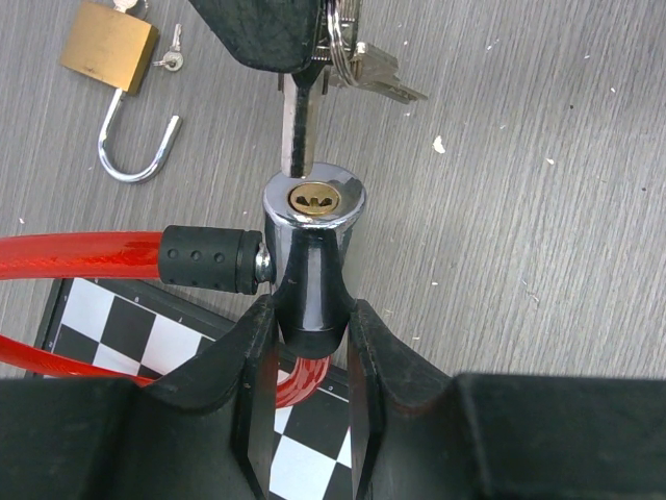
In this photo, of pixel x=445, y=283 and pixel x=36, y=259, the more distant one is pixel x=445, y=283.
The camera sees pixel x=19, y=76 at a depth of 35.0 cm.
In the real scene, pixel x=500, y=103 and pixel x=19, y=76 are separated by 36.4 cm, point to point.
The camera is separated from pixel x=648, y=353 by 24.5 cm.
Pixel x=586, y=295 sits 25.3 cm from the camera.
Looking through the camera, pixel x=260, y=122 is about 30.1 cm away.
